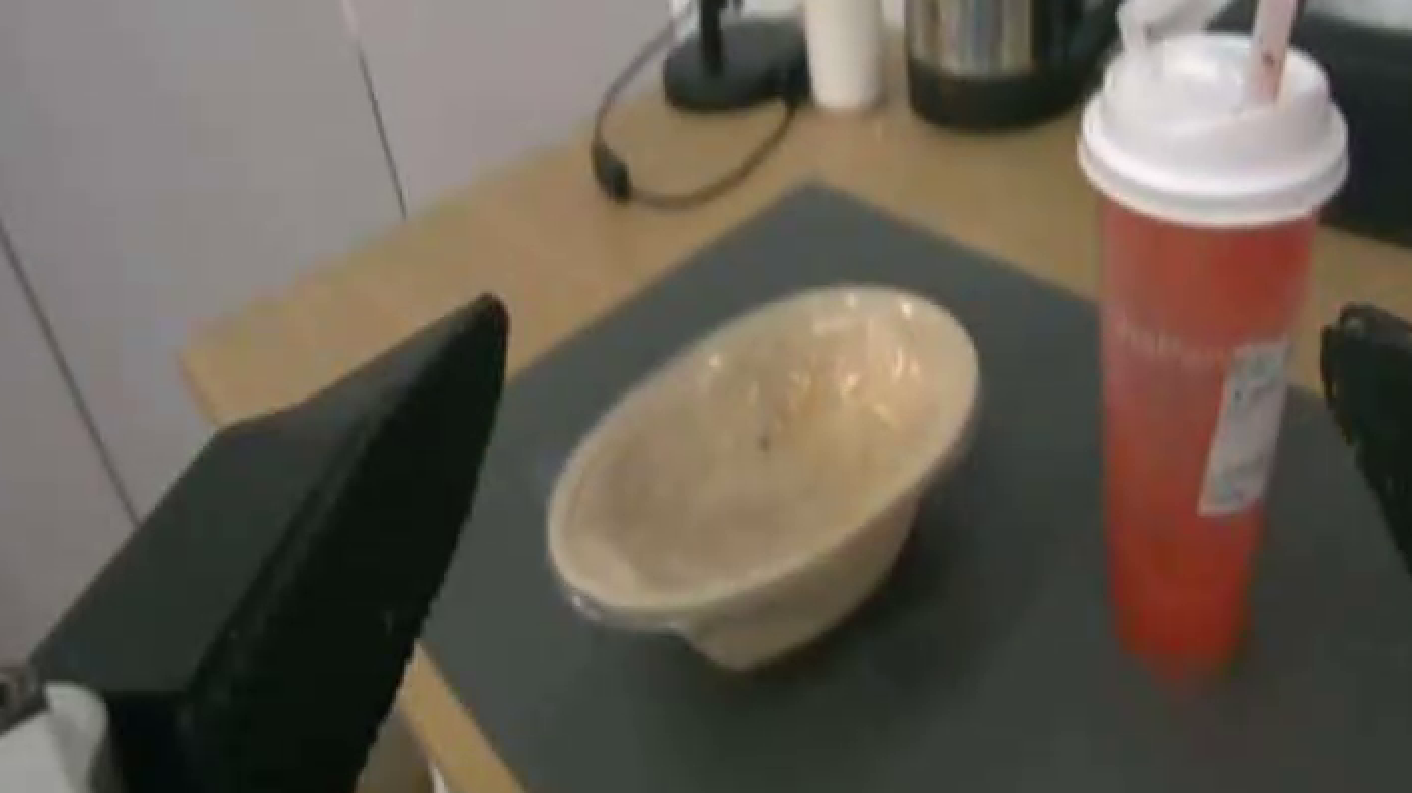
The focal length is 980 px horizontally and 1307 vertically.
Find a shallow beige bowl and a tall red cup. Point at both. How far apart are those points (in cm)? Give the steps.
Shallow beige bowl: pixel (732, 506), depth ≈ 48.6 cm
Tall red cup: pixel (1214, 175), depth ≈ 31.5 cm
Offset across the image ≈ 20.2 cm
Depth offset = 48.6 - 31.5 = 17.1 cm
Total distance = √(offset across the image² + depth offset²) = √(20.2² + 17.1²) = 26.5 cm
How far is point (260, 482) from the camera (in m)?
0.085
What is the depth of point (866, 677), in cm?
43.5
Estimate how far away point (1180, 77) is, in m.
0.338
